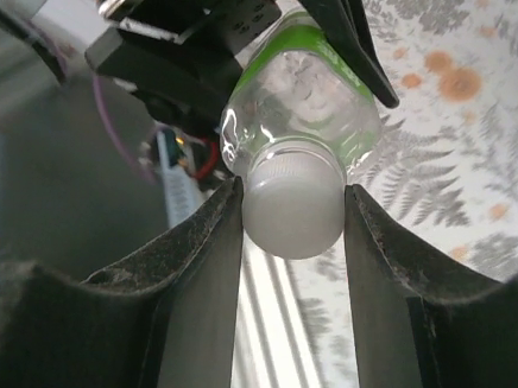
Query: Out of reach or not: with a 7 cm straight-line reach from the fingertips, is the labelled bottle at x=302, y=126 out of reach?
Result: No
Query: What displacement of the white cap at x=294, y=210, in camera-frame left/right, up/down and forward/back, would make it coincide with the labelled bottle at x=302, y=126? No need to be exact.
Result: 0 cm to the right, then 3 cm up, then 4 cm forward
